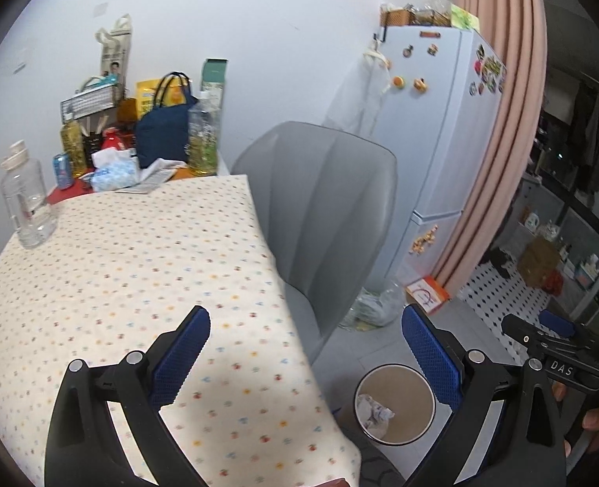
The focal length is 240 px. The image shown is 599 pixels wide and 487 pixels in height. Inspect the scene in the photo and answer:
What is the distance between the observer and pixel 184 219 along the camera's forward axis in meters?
0.43

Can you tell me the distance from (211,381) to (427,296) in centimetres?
131.3

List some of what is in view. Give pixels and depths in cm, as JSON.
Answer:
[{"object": "table", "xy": [120, 263], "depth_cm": 31.2}, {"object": "grey chair", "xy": [324, 223], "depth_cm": 61.5}]

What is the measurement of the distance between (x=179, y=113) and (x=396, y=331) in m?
1.33

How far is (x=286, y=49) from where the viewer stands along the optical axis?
2.607ft

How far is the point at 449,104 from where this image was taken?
66.7cm

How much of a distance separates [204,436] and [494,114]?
1.45 m

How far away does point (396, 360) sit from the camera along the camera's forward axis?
3.295 ft

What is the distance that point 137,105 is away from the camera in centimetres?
59.2

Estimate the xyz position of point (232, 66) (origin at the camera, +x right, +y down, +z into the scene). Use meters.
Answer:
(-0.280, -0.721, 0.767)

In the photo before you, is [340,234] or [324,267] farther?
[324,267]

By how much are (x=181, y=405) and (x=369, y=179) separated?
20.93 inches

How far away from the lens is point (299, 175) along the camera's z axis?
0.64 meters

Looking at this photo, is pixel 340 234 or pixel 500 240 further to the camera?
pixel 500 240

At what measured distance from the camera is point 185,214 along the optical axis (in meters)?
0.45

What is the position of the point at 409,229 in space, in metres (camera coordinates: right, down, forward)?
(0.494, -0.061, 1.003)

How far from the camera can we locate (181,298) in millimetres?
291
